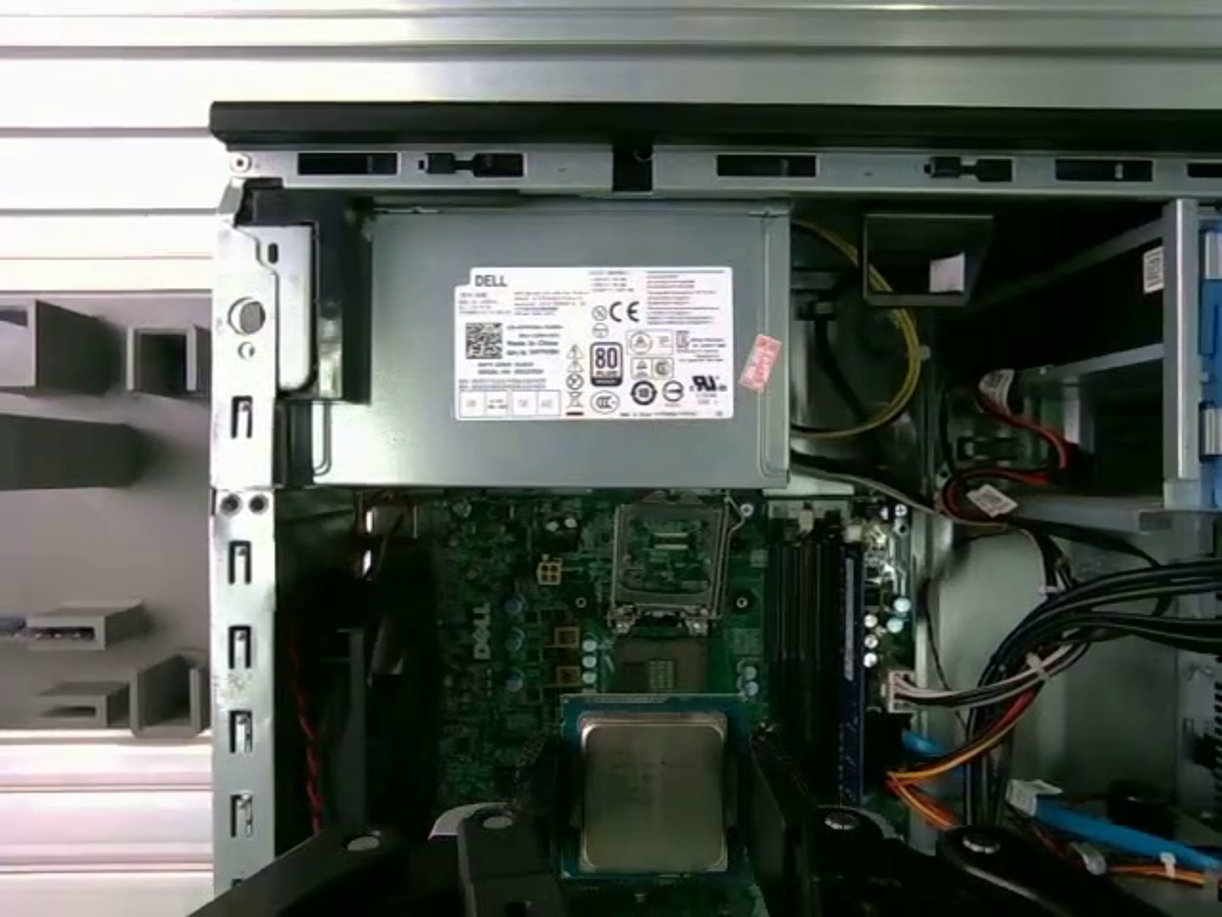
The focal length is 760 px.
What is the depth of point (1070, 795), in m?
0.362
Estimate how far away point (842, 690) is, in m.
0.338
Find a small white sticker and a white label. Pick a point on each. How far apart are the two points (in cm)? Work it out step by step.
Small white sticker: pixel (1152, 262), depth: about 22.1 cm
White label: pixel (554, 342), depth: about 21.1 cm
Difference in the image plane: about 17.8 cm
Depth difference = 22.1 - 21.1 = 1.0 cm
Distance = sqrt(difference in the image plane^2 + depth difference^2) = sqrt(17.8^2 + 1.0^2) = 17.8 cm
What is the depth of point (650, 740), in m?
0.149
